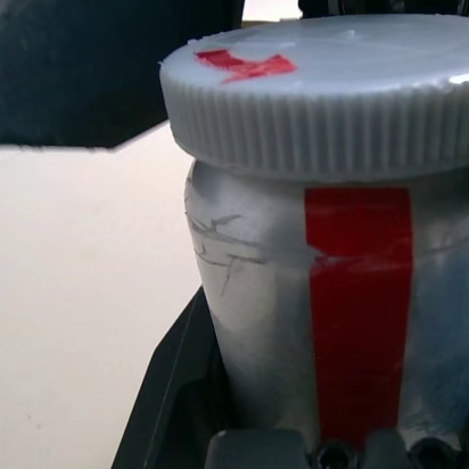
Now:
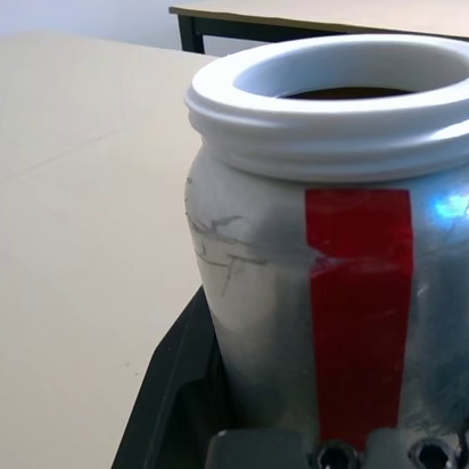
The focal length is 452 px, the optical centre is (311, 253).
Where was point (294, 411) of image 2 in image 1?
on the gripper
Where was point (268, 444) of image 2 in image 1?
on the gripper
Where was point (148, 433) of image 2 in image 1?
on the gripper
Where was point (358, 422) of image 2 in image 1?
on the gripper
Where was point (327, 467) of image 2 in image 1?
on the gripper
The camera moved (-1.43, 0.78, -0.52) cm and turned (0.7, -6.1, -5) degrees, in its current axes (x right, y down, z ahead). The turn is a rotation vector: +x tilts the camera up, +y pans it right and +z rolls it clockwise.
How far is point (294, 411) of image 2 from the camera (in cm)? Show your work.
Match in image 1: it moves with the camera, so can't triangulate
Depth by eye ≈ 7.8 cm
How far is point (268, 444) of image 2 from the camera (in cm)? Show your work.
Match in image 1: it moves with the camera, so can't triangulate
Depth by eye ≈ 6.2 cm
